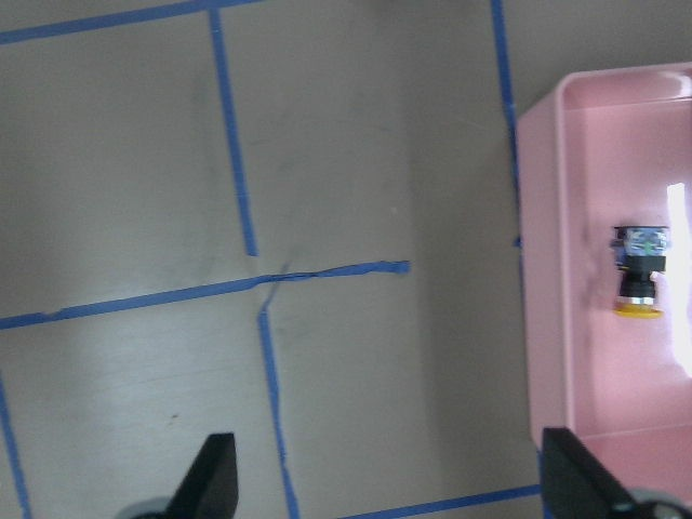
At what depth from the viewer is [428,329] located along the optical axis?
45.1 centimetres

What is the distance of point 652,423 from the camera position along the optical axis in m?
0.463

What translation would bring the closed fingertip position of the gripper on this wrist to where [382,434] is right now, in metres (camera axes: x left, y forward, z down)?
(-0.020, 0.301, 0.101)

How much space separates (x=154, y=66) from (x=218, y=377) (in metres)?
0.274

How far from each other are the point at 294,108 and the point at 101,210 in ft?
0.617

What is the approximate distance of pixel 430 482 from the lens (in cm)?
46.7

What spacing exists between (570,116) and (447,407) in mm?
278

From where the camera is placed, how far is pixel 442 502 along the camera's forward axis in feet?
1.544

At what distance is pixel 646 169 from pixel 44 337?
549mm

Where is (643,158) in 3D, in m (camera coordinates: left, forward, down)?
(-0.258, 0.436, -0.090)

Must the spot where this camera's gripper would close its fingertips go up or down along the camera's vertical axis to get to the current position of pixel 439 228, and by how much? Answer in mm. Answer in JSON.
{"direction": "up", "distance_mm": 86}

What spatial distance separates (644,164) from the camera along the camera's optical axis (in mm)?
437

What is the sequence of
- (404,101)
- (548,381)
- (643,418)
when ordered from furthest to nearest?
(643,418) → (404,101) → (548,381)

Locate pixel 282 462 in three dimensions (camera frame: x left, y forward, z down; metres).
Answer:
(0.059, 0.462, 0.185)

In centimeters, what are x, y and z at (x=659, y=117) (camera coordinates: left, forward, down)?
(-27.0, 43.2, -12.5)

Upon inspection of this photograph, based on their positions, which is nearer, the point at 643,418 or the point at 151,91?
the point at 151,91

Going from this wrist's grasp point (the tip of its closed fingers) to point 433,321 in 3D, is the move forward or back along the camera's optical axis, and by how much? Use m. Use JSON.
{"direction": "forward", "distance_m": 0.290}

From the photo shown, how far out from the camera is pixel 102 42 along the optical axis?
0.416 m

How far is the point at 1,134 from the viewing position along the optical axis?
42.3 cm

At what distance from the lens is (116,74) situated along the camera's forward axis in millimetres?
419

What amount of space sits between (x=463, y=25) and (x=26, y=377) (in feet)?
1.608

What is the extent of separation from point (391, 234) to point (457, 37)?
17.4 centimetres

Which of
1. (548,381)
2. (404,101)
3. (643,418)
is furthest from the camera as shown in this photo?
(643,418)

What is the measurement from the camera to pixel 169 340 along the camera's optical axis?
0.447m

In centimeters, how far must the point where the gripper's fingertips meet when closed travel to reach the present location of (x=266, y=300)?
29.7

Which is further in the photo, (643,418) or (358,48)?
(643,418)
